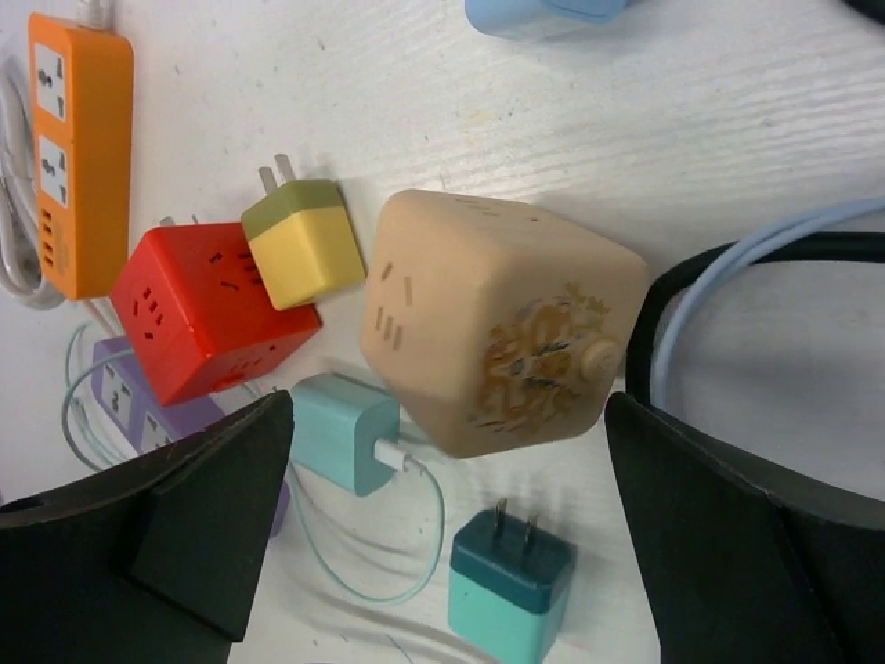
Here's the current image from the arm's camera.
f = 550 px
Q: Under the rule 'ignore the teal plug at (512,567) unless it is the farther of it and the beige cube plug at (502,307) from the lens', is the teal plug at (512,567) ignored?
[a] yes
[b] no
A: b
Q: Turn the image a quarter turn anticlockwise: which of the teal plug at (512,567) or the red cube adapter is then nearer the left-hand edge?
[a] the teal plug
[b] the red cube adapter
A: b
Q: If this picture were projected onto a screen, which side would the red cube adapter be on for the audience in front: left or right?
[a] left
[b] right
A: a
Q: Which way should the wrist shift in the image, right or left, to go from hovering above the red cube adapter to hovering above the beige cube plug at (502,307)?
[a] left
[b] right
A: b
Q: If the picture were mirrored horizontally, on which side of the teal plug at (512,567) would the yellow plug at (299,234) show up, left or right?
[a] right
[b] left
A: a
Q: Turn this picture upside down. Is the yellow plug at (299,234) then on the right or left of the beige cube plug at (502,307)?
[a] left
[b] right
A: b
